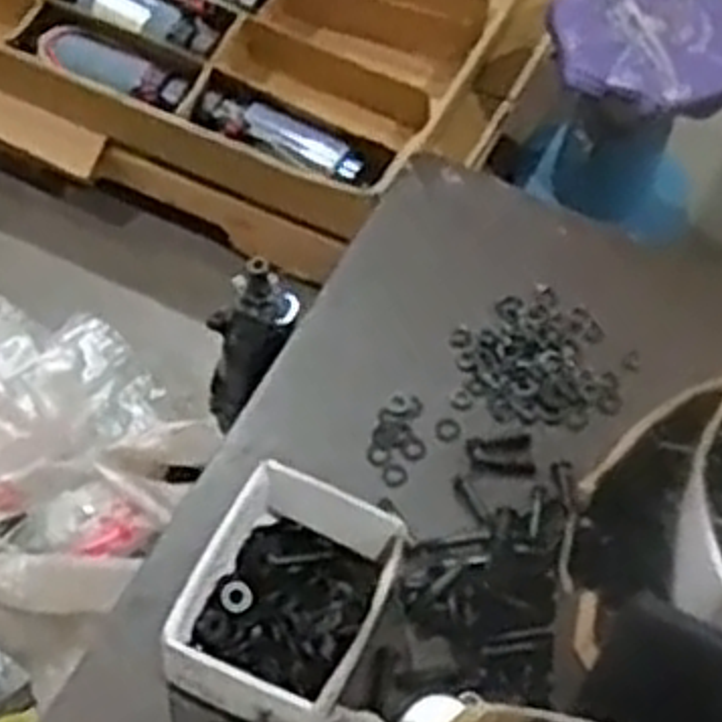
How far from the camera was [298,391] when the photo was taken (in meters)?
0.82

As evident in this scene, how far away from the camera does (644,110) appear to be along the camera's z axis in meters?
1.51

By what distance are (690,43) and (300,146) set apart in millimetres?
445

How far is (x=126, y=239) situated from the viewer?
1703 millimetres

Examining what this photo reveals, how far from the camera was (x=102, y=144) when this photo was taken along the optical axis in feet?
5.39

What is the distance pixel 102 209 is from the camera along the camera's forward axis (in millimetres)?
1702

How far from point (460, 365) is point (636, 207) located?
0.96 metres

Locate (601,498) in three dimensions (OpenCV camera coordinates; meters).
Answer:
(0.129, 0.074, 0.731)

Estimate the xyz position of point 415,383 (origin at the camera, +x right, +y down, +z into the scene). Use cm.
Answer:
(3.3, 1.4, 83.4)

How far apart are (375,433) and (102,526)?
0.25 m

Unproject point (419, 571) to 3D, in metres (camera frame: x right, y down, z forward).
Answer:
(0.032, 0.118, 0.752)

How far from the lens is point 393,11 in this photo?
169.3cm

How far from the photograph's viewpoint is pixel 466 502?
2.573 ft

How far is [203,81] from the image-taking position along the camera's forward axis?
61.72 inches

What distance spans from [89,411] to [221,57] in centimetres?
45.1

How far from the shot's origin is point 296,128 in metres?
1.57
